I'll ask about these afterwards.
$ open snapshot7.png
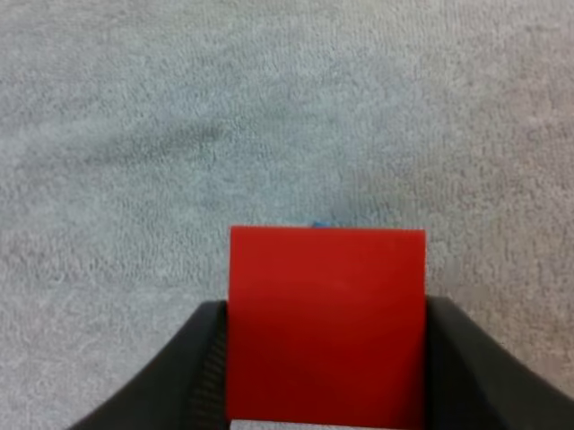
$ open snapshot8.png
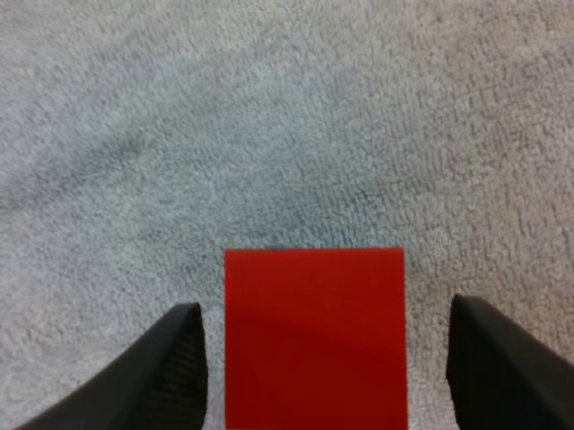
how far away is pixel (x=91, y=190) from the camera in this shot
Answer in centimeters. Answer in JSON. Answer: {"result_cm": 20.4}
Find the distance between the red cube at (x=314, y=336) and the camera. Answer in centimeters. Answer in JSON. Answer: {"result_cm": 11.8}
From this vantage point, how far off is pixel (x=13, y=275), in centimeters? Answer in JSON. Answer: {"result_cm": 20.4}
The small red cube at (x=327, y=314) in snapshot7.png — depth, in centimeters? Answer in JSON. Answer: {"result_cm": 11.9}
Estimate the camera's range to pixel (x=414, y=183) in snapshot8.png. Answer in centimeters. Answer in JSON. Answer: {"result_cm": 19.6}
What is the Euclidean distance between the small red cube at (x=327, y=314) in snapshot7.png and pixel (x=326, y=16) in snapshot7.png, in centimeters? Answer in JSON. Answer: {"result_cm": 18.4}
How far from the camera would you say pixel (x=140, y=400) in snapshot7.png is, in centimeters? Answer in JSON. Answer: {"result_cm": 8.4}
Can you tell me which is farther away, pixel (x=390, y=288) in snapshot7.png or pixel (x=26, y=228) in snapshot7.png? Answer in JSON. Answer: {"result": "pixel (x=26, y=228) in snapshot7.png"}
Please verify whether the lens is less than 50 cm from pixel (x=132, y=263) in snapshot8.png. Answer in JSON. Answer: {"result": true}
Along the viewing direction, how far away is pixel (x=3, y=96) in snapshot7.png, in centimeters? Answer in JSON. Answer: {"result_cm": 26.1}
